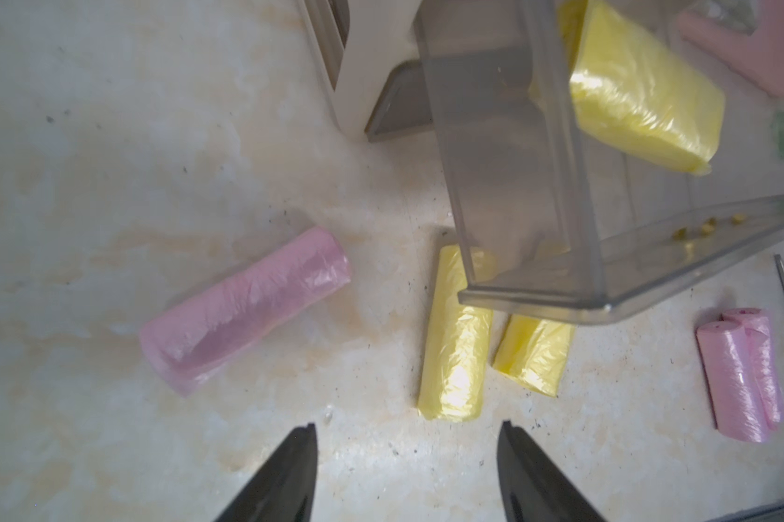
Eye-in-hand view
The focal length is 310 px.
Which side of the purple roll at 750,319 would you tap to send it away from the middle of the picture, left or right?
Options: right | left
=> left
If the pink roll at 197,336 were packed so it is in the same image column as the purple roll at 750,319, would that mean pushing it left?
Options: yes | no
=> no
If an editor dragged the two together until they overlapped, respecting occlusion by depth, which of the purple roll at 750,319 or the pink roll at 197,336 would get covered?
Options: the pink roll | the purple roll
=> the purple roll
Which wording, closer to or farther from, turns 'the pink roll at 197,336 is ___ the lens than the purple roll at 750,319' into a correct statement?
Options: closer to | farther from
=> closer to
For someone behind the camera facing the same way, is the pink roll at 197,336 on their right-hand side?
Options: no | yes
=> no
